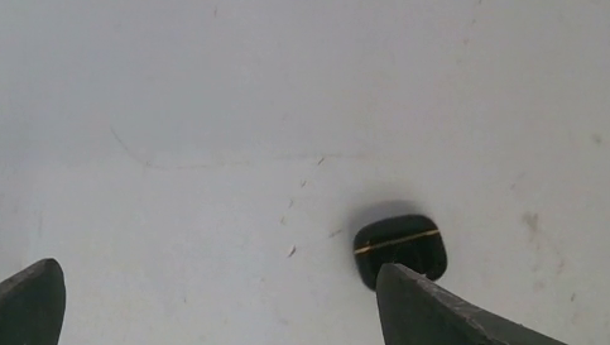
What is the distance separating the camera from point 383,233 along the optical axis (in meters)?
0.333

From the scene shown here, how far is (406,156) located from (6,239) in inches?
10.49

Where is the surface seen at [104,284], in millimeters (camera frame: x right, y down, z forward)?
(-128, 71, 328)

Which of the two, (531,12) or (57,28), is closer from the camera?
(57,28)

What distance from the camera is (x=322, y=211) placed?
1.161 feet

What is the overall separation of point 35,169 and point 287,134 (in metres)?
0.169

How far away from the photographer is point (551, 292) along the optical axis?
0.357 meters

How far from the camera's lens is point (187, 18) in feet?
1.236

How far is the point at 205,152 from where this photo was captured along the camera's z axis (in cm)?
35.5

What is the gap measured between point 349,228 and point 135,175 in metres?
0.143

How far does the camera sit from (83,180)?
1.123 feet

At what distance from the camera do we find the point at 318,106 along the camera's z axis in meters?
0.371

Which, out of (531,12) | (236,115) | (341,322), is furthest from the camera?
(531,12)

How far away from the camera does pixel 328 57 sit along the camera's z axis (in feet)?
1.246

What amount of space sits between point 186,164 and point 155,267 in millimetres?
70

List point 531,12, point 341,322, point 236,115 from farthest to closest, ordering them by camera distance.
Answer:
point 531,12 → point 236,115 → point 341,322

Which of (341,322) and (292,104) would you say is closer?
(341,322)

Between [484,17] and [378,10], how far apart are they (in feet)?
0.235

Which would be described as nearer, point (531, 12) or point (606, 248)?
point (606, 248)

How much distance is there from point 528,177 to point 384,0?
152 millimetres

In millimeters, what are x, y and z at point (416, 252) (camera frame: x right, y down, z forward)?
(64, 47, 330)

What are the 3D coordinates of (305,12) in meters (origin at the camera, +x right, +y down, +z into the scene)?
(-0.002, -0.110, 0.386)

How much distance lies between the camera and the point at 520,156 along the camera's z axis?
1.235ft
